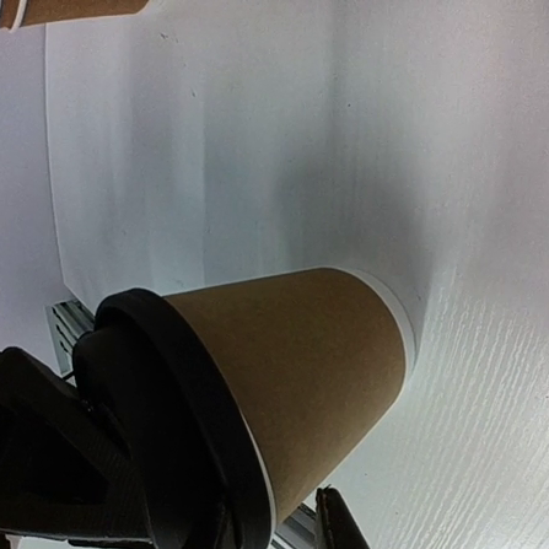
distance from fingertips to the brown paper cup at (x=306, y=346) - 4.4 centimeters.
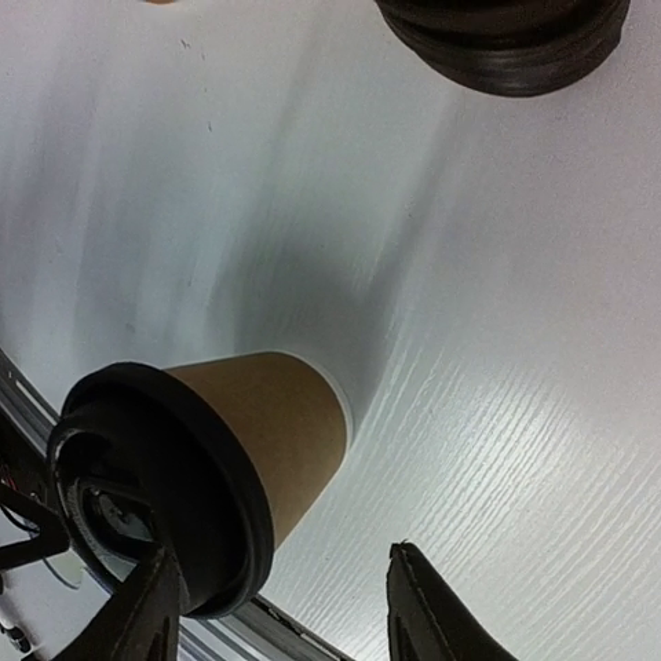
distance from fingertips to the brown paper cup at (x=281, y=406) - 7.0 centimeters.
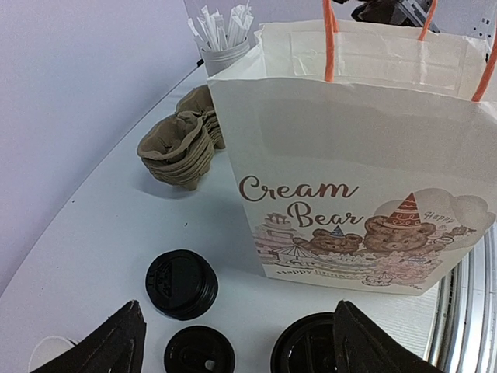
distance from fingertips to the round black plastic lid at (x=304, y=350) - 12.6 centimeters.
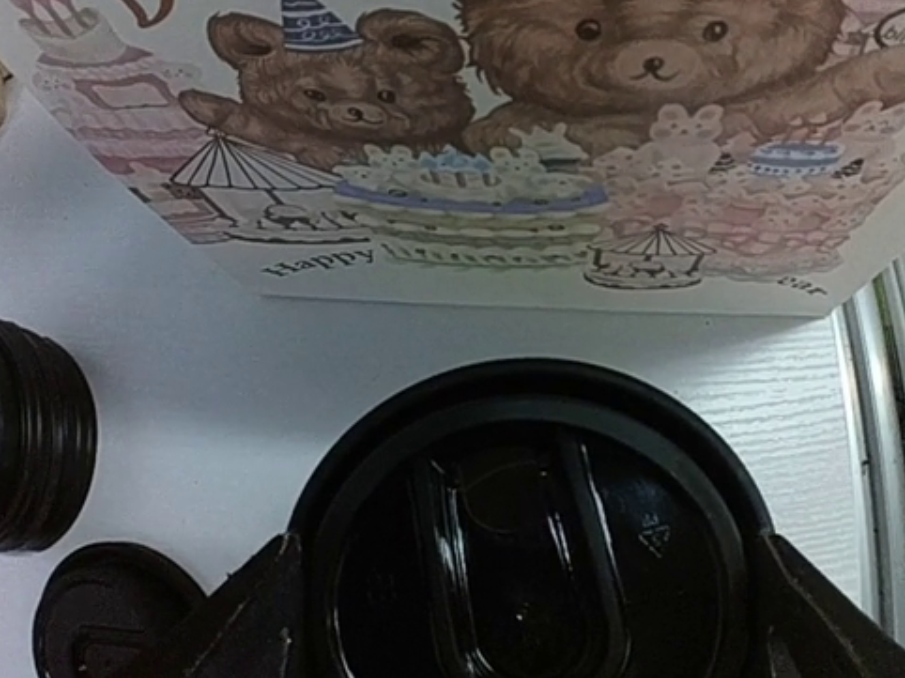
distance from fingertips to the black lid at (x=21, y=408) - 19.3 centimeters.
